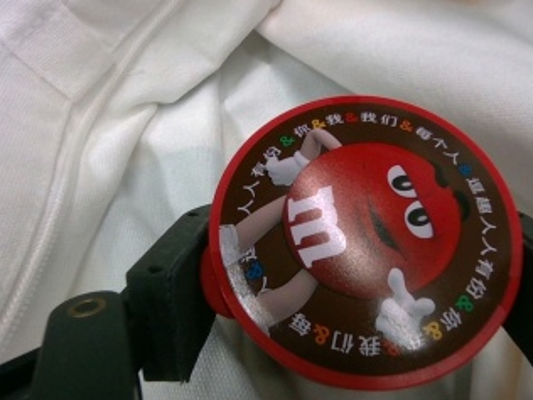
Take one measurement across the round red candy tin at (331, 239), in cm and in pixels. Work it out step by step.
True size ≈ 5.6 cm
Edges: (209, 229), (520, 256)
Apparent size = √((520 - 209)² + (256 - 229)²) = 312 px
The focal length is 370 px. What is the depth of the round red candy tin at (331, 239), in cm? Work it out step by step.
Distance = focal length · true size / apparent size = 370 · 5.6 / 312 = 6.6 cm
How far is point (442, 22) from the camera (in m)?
0.128
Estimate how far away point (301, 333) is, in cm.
6.6
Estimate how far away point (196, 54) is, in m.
0.159
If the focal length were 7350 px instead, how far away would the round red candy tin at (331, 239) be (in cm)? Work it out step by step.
Distance = focal length · true size / apparent size = 7350 · 5.6 / 312 = 131.9 cm
